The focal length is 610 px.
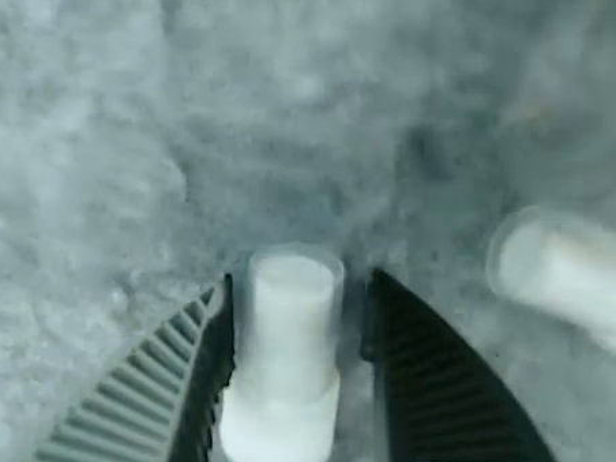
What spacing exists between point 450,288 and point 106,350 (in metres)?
0.072

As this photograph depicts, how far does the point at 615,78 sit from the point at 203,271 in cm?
8.0

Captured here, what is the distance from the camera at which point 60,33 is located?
0.100 meters

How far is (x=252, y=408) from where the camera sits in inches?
4.83

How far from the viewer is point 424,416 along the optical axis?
0.304 ft

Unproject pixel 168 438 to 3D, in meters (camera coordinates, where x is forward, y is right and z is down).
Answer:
(0.089, -0.020, 0.030)

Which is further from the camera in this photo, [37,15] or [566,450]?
[566,450]

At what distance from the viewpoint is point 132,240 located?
0.383ft

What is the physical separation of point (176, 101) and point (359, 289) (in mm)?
49

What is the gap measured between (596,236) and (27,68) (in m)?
0.101

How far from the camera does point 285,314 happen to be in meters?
0.112

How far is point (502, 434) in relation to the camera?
8.8cm

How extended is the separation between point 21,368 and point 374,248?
79 mm

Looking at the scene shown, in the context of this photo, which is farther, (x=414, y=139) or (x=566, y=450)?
(x=566, y=450)

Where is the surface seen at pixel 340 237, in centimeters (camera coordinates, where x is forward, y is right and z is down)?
(11.6, 0.6, 0.1)

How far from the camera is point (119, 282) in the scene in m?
0.121

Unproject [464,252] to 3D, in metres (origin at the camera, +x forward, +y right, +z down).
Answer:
(0.117, 0.030, 0.004)

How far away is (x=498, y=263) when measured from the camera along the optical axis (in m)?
0.115

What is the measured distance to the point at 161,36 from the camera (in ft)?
0.327

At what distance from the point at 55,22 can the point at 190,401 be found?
0.212 feet

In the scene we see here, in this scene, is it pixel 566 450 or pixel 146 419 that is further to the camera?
pixel 566 450
